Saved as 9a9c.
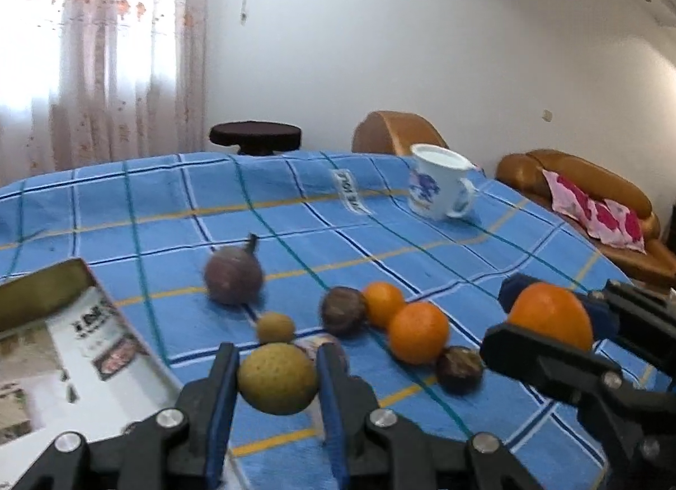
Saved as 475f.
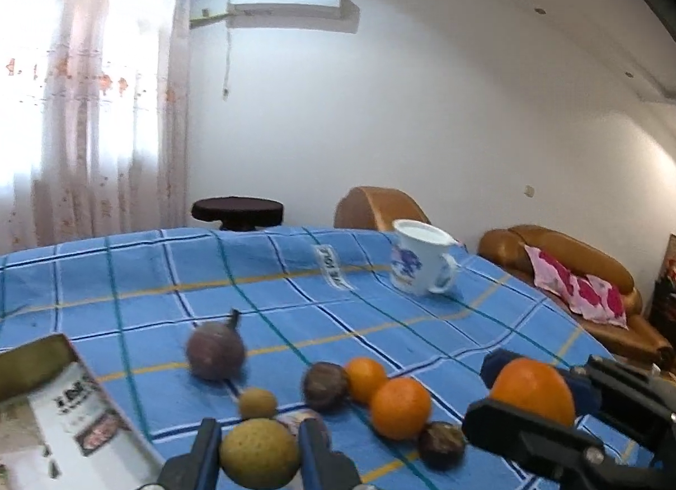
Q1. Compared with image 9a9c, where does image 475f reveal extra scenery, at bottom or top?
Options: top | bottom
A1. top

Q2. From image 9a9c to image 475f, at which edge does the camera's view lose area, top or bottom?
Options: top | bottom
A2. bottom

